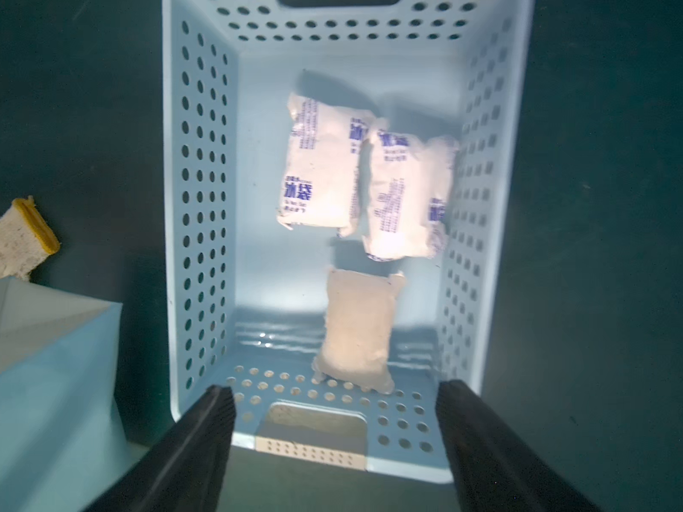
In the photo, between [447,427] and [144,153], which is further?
[144,153]

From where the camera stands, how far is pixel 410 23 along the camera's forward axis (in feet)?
0.65

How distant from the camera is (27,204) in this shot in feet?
0.93

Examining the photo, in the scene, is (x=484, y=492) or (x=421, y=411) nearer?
(x=484, y=492)

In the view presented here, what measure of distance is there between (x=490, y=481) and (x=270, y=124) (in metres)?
0.26

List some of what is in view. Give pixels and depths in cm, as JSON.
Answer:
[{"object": "basket", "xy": [204, 186], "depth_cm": 22.2}]

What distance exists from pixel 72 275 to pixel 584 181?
19.48 inches

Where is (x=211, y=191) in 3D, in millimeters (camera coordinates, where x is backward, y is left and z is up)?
(-231, 108, 50)

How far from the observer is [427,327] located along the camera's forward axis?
0.886 feet

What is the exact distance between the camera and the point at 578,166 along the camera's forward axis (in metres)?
0.24

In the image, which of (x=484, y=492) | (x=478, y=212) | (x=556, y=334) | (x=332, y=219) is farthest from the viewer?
(x=556, y=334)

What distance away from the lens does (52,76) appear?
266 millimetres

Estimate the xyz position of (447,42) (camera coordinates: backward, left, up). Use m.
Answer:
(-0.213, -0.079, 0.150)

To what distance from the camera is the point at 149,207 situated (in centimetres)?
27.8

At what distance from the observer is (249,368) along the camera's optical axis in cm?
26.8

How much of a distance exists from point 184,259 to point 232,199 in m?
0.07

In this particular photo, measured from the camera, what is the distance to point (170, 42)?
0.18m

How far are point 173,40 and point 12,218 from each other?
0.903 ft
